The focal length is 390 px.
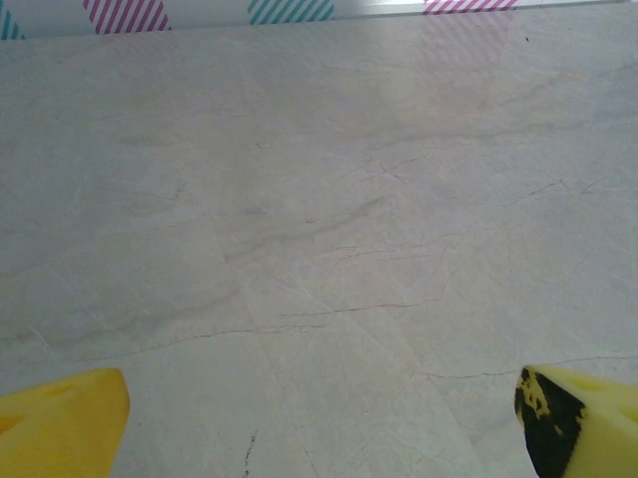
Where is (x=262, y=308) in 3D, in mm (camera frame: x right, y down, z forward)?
(-24, 32, 185)

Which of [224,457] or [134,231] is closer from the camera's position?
[224,457]

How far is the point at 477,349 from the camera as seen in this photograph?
0.540 feet

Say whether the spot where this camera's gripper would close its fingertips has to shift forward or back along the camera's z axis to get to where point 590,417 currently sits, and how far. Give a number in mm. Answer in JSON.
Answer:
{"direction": "back", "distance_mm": 24}

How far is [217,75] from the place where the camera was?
330mm

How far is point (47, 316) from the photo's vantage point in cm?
19.2

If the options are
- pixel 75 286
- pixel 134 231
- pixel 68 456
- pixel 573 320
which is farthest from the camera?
pixel 134 231

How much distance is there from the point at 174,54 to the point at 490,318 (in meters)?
0.350

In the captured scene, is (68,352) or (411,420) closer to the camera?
(411,420)

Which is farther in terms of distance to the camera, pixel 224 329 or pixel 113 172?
pixel 113 172

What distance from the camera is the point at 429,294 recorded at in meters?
0.183

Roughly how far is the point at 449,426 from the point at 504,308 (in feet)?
0.197

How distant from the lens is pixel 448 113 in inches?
10.61

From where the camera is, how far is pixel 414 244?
201 millimetres

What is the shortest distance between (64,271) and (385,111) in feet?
0.739

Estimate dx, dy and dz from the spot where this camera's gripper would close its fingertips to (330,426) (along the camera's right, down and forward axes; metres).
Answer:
(0.005, 0.037, 0.057)

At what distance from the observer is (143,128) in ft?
0.947

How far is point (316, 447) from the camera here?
146 millimetres

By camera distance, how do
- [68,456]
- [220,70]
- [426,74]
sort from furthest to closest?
[220,70]
[426,74]
[68,456]

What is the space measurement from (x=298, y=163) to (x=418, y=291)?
113 millimetres

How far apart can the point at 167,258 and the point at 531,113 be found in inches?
9.86

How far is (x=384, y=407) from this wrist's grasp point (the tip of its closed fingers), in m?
0.072

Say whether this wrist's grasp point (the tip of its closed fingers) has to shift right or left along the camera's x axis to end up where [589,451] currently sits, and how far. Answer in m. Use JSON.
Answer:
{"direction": "right", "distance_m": 0.048}

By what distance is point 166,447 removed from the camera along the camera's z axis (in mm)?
150

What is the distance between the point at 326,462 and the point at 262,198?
14.3 centimetres

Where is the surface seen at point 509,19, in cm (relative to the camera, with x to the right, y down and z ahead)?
(17.7, -20.0, 35.0)

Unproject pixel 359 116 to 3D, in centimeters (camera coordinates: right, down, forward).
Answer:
(3.2, -8.8, 27.6)
